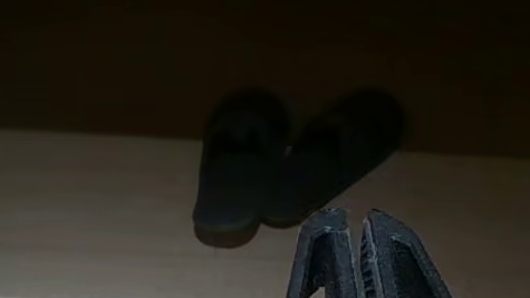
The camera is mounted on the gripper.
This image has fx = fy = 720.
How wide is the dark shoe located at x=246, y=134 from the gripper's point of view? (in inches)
4.0 in
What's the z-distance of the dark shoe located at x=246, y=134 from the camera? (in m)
0.923 m
